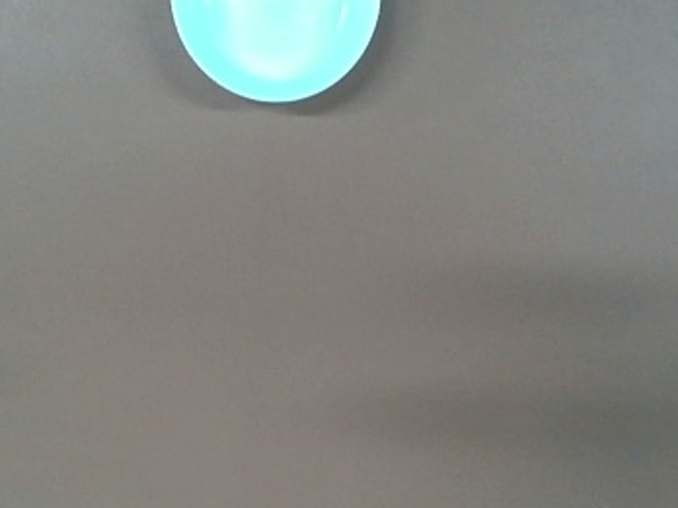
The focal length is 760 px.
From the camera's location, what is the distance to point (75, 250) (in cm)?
50.0

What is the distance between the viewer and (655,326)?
526 mm

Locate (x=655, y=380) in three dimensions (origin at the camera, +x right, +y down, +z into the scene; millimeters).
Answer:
(219, 89, 533)

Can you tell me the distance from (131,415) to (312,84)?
260mm

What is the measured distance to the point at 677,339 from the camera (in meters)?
0.529

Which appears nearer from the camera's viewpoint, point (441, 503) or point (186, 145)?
point (186, 145)

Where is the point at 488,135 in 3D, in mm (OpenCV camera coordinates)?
(95, -75, 502)

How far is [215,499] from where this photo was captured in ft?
1.759

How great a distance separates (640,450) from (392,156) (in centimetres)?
27.4

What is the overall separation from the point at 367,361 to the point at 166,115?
212 mm

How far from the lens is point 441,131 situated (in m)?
0.500

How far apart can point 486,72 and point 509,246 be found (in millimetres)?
112

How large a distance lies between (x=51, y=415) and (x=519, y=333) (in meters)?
0.335

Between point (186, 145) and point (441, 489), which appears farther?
point (441, 489)

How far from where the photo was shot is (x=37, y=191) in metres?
0.493

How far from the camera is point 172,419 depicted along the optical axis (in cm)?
52.4

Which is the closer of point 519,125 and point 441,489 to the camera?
point 519,125

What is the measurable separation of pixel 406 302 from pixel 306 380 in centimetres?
8.7

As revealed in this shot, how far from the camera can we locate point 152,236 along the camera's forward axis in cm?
50.2

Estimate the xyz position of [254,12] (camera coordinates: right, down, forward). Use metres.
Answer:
(-0.053, -0.149, 0.479)

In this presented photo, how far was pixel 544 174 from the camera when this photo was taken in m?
0.507
